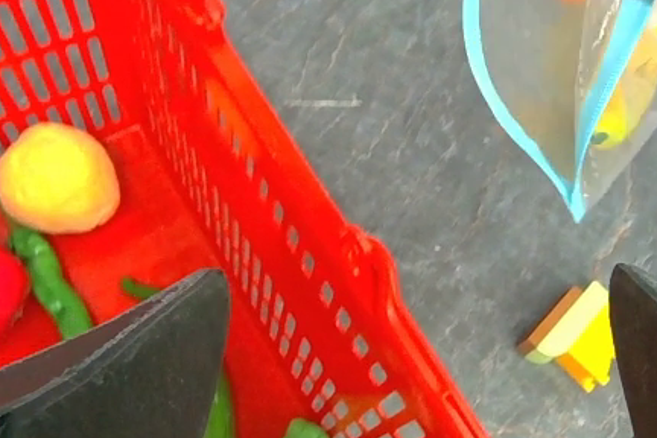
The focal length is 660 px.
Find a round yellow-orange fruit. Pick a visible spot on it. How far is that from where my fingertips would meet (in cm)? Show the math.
Where the fingertips would meet: at (417, 283), depth ~ 14.9 cm
Round yellow-orange fruit: at (53, 169), depth ~ 45.3 cm
Forward = object depth - fingertip depth = 45.3 - 14.9 = 30.4 cm
Right of the fingertips ~ -25.6 cm
Down from the fingertips ~ -4.0 cm
Total distance = sqrt(forward**2 + right**2 + down**2) = sqrt(30.4**2 + (-25.6)**2 + (-4.0)**2) = 39.9 cm
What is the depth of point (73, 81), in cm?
47.9
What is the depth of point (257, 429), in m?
0.47
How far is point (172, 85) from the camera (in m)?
0.42
